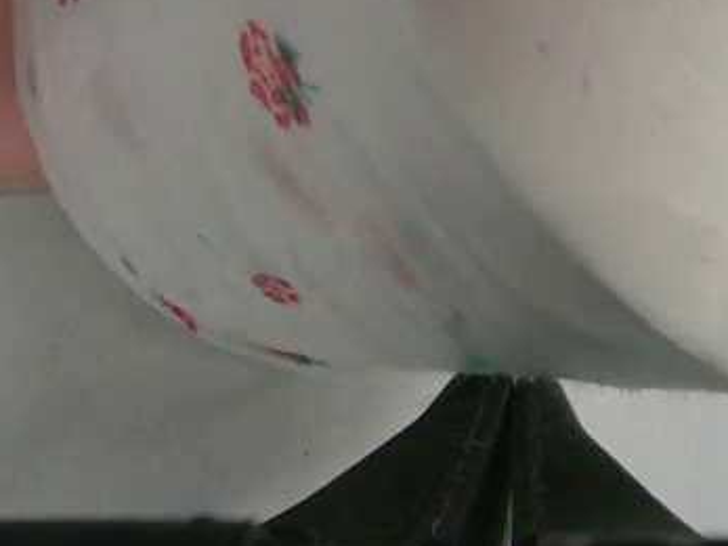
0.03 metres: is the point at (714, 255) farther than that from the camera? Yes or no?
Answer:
Yes.
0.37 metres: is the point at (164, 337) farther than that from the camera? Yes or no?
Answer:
No.
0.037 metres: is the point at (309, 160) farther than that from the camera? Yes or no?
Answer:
Yes.
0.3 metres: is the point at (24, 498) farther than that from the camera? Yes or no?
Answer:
No.
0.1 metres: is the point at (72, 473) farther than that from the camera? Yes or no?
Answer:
Yes.
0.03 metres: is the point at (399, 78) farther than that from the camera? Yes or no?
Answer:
Yes.
